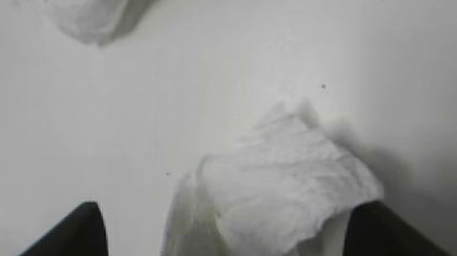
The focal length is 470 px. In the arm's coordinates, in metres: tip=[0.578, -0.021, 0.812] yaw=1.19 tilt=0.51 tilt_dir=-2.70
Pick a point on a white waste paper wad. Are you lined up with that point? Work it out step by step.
White waste paper wad: pixel (254, 200)
Going straight down, the gripper lands at: (262, 212)
Offset right in the image ≈ -0.002 m
Offset up in the image ≈ 0.003 m
Image right, in the arm's axes = (cos(yaw), sin(yaw)) = (cos(1.19), sin(1.19)) = (0.372, 0.928)
Image up, in the arm's axes = (-sin(yaw), cos(yaw)) = (-0.928, 0.372)
Move = offset right * image right + offset up * image up = -0.002 * (0.372, 0.928) + 0.003 * (-0.928, 0.372) = (-0.004, -0.001) m
New position = tip + move = (0.578, -0.021) + (-0.004, -0.001) = (0.574, -0.022) m
Length of the move = sqrt((-0.004)^2 + (-0.001)^2) = 0.004 m
Lined up (within 0.02 m)? 0.004 < 0.02, so yes
